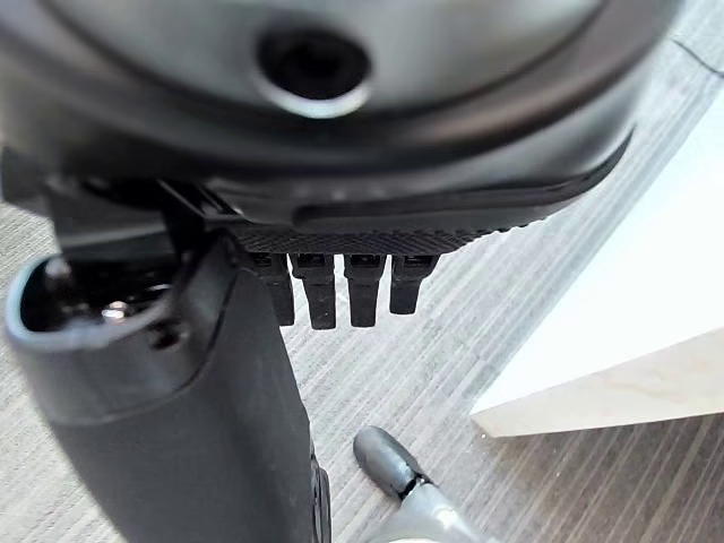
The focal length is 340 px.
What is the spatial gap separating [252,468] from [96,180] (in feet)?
0.18

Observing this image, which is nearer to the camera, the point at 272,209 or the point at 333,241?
the point at 272,209

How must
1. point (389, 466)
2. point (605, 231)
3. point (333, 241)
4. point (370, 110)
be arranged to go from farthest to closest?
point (605, 231), point (389, 466), point (333, 241), point (370, 110)

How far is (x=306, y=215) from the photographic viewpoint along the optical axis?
2.58 inches

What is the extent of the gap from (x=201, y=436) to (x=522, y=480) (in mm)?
685

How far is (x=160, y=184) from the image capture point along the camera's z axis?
0.184ft

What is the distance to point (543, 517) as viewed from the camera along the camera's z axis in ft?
1.86

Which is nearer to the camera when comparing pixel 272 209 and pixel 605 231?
pixel 272 209

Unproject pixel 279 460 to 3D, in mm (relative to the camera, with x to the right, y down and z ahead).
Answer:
(-17, 37, 71)

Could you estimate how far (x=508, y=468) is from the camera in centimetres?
58.9

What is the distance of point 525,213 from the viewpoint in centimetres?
7.2

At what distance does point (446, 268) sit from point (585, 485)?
0.45 meters

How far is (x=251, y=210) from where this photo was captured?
0.06 meters

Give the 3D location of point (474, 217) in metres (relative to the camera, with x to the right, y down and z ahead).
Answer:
(0.024, -0.014, 0.072)

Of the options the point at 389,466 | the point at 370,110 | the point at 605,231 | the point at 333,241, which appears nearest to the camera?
the point at 370,110

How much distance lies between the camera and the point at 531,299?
0.68 metres

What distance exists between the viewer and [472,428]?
24.03 inches

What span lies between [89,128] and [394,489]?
581 millimetres

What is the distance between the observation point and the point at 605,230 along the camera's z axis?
0.71 metres

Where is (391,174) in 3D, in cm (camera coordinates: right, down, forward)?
(0.5, -1.8, 5.7)

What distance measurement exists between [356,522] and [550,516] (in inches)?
12.66

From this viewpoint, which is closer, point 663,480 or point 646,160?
point 663,480

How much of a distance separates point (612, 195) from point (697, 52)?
19.34 inches
